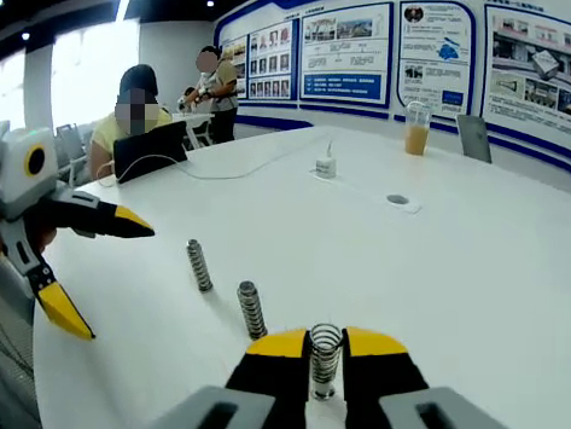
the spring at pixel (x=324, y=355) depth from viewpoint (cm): 10.8
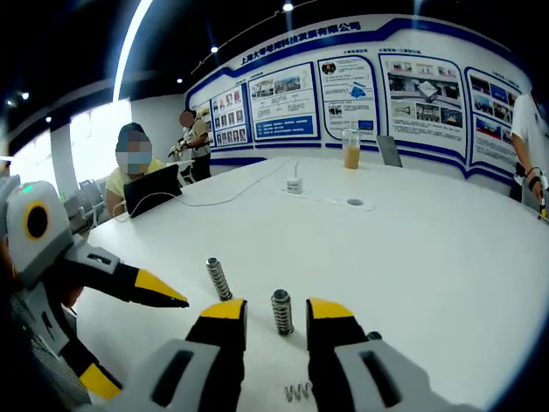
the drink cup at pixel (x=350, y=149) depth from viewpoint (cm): 70.7
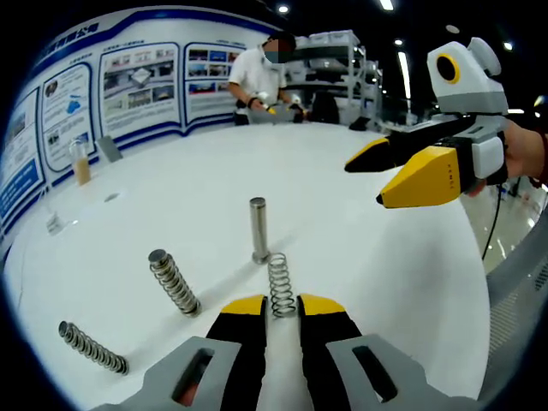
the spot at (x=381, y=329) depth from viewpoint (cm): 9.3
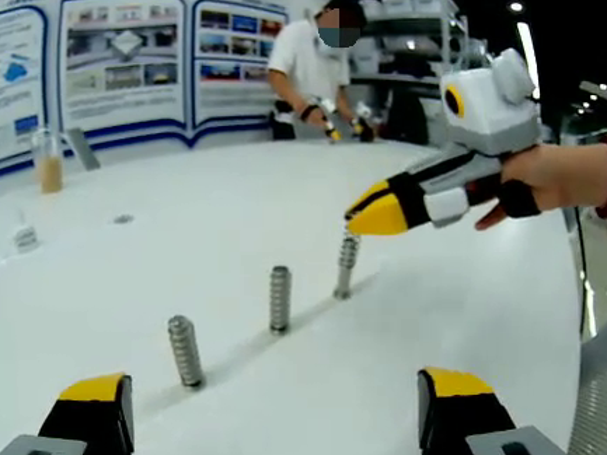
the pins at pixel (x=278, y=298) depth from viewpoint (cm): 21.5
